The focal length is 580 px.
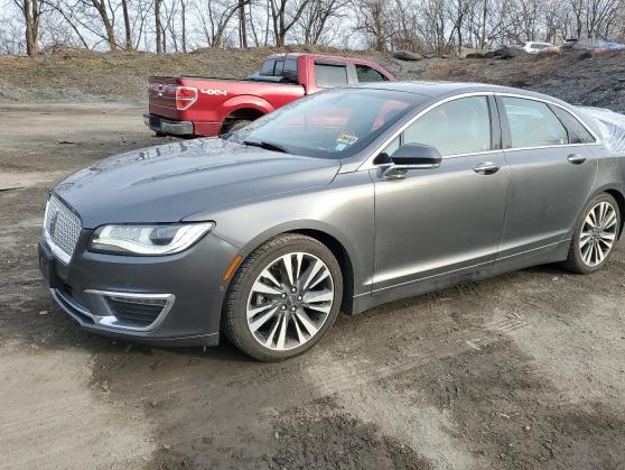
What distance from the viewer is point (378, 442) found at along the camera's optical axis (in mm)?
2687

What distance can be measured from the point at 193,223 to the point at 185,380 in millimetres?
865

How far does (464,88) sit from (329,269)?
1.80 meters

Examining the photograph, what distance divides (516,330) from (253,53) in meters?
29.4

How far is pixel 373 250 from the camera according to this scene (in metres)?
3.53

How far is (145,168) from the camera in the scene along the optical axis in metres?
3.60

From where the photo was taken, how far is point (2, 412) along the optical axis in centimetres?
282

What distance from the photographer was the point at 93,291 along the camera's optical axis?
3.03 meters

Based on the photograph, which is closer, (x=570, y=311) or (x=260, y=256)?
(x=260, y=256)

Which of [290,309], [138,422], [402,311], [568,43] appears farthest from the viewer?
[568,43]

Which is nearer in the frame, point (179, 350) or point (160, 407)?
point (160, 407)

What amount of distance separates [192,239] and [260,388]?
874mm

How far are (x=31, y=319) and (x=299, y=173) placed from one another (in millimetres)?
1993

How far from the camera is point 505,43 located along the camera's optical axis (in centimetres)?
6494

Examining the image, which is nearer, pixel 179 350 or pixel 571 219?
pixel 179 350

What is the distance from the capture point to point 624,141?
5.21 m

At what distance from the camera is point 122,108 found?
2189 cm

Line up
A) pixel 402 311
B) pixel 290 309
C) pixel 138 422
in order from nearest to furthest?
1. pixel 138 422
2. pixel 290 309
3. pixel 402 311

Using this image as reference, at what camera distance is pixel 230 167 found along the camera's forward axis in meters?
3.46

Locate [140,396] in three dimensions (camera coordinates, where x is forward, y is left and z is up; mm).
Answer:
(2985, 885, -831)

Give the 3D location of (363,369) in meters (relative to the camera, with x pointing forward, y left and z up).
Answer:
(3.32, -0.29, -0.78)

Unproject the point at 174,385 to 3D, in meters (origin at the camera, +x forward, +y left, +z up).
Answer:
(3.10, 0.74, -0.80)

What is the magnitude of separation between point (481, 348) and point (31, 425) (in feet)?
8.34
